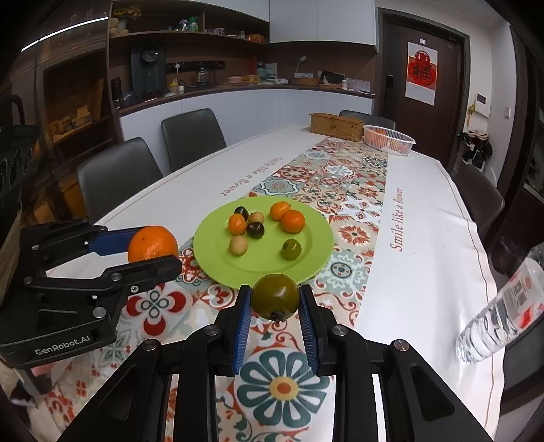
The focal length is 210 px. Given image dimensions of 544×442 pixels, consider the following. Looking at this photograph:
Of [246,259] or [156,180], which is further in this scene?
[156,180]

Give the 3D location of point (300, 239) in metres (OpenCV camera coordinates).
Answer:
(0.040, 0.008, 0.335)

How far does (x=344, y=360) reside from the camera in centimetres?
6.0

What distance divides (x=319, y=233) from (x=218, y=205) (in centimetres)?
22.2

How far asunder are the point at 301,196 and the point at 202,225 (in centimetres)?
22.5

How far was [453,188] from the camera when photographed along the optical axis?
1.773 feet

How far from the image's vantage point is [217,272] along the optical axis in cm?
26.7

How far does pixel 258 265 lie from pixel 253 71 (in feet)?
7.93

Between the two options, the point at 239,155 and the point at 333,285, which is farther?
the point at 239,155

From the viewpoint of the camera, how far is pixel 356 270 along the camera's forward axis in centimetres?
29.0

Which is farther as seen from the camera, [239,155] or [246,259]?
[239,155]

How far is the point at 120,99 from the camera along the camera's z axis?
69.4 centimetres

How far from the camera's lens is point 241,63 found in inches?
63.86

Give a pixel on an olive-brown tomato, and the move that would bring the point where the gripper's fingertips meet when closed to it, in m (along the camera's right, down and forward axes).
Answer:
(275, 298), offset (-0.001, -0.003, -0.024)

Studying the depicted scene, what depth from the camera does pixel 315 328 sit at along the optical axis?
80mm

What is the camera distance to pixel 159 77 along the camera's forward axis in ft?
3.20

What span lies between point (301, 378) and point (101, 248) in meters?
0.22

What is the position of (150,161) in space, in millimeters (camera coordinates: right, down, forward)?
(-562, -325, 779)
